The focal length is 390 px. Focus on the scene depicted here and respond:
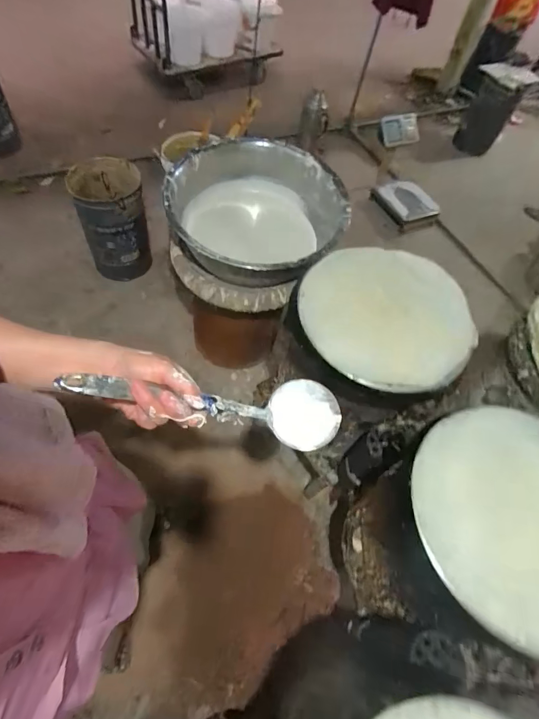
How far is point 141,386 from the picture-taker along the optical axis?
1.208 feet

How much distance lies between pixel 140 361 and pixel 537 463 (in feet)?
2.419

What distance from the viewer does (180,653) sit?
1134 mm

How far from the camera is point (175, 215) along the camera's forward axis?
1.055 meters

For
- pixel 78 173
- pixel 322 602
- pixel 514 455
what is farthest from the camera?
pixel 78 173

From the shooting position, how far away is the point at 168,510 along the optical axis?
1338mm

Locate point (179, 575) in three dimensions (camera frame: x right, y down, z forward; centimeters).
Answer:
(-29.5, 69.6, 124.4)

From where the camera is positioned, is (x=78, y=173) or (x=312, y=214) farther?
(x=78, y=173)

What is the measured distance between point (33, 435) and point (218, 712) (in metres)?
1.253

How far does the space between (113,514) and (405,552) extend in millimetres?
537

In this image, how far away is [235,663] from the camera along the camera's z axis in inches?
44.25

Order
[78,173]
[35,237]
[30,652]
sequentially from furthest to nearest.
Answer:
[35,237]
[78,173]
[30,652]

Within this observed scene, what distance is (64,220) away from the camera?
2025 millimetres

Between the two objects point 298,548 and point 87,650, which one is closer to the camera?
point 87,650

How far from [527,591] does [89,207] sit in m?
1.729

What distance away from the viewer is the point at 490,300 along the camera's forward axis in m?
2.020

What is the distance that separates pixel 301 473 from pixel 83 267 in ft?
5.059

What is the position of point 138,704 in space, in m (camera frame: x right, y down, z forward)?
(-0.372, 0.968, 1.076)

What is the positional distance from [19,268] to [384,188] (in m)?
2.190

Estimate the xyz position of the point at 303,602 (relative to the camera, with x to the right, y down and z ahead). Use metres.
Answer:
(0.103, 0.758, 1.228)

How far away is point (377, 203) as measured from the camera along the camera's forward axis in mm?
2400

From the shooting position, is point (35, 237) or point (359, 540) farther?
point (35, 237)

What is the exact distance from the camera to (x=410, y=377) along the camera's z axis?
2.584ft
